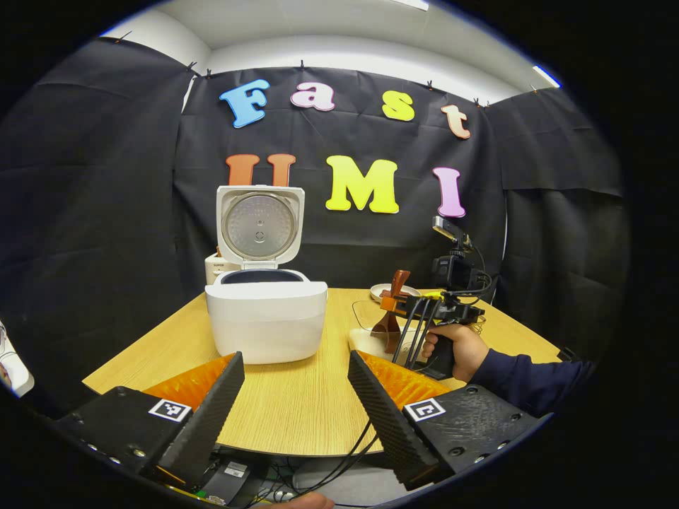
### Work out how far the surface at [315, 402] is from the camera's viewpoint. Measure in mm. A rough figure will do. Spell it out.
Two hundred ninety-one millimetres

### I want to know how far the white rice cooker at [266, 318] is from the camera. Measure in mm. A rough figure will do. Spell it out.
Three hundred forty-eight millimetres

### Quick sanity check: the surface at [324, 329] more than 1000 millimetres out from the camera?
No

### Between the white rice cooker at [266, 318] and the surface at [201, 130], what's the distance (mm)? A rough figure will do. Spell it out.
One thousand seventy millimetres

### In three-dimensional space, how far apart are the surface at [174, 114] and the surface at [369, 148] (mm)? A rough figure will do. Spell it out.
One thousand eight millimetres

### I'd like the distance from the camera to the surface at [259, 162]. Measure in mm. A rough figure will do. Spell it out.
Eight hundred ninety-five millimetres

### Estimate, in the real 3D scene, the distance from the surface at [402, 232] to the surface at [324, 329]. Measure in mm. A rough figure will do. Spell it out.
Six hundred eighty-nine millimetres

### Quick one: depth of the surface at [402, 232] (mm)? A rough figure will do. Spell it out.
One thousand fifty-four millimetres

